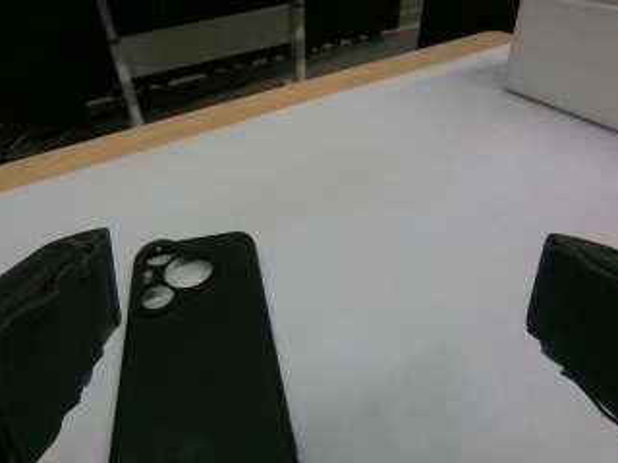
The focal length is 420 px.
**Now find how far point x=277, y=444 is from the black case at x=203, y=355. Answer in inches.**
Roughly 2.2 in

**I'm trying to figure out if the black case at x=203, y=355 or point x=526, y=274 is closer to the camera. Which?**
The black case at x=203, y=355

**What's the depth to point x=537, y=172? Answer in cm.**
Roughly 34.2 cm

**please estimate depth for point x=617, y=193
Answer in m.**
Roughly 0.320 m

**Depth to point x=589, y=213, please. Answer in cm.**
Roughly 30.3 cm

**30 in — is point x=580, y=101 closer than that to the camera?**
Yes

